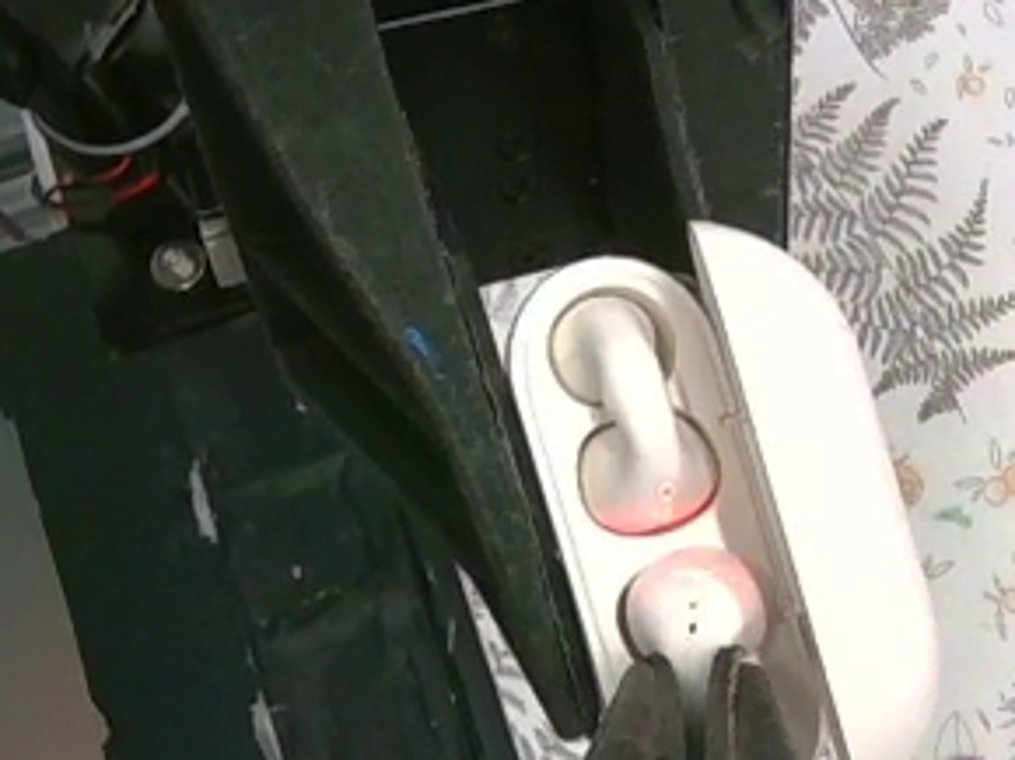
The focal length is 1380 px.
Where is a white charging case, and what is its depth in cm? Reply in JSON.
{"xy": [764, 358], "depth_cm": 14.4}
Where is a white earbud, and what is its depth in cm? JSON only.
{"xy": [694, 604], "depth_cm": 14.7}
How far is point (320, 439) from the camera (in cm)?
49.3
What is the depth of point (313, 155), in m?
0.147
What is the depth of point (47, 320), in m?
0.502
